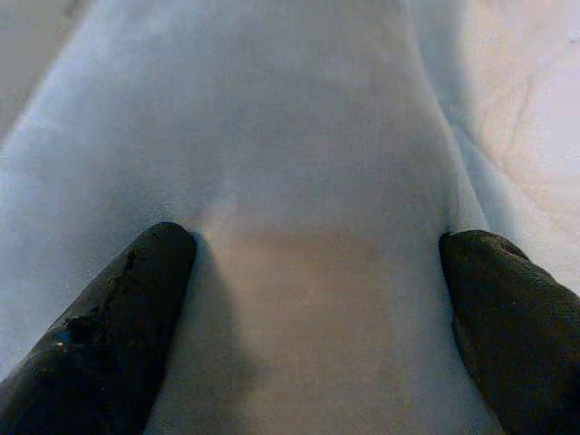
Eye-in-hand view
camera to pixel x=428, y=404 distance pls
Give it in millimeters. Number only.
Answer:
79
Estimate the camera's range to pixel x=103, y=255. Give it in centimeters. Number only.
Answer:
9.8
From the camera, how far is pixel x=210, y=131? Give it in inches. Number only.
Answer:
4.1
